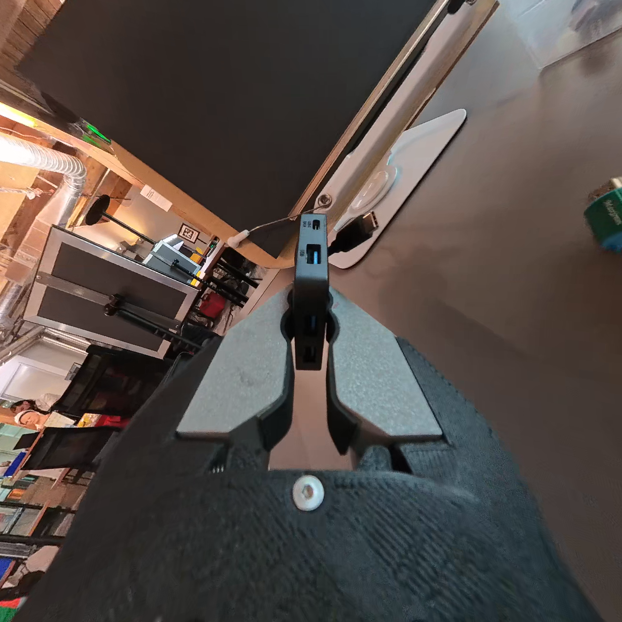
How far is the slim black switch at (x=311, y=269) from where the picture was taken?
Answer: 10.1 centimetres
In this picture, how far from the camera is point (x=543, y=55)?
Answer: 22.7 centimetres
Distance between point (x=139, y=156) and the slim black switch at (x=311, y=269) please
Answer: 24.7 centimetres
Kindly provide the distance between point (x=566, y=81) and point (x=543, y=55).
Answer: 4.4 centimetres
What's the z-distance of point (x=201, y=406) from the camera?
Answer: 7.0 centimetres
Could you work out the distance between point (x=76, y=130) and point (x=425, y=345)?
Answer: 536.3 centimetres
